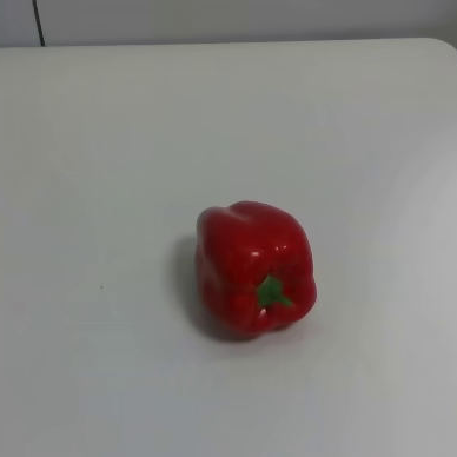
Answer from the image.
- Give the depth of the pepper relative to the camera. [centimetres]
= 41.3
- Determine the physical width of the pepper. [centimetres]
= 7.2
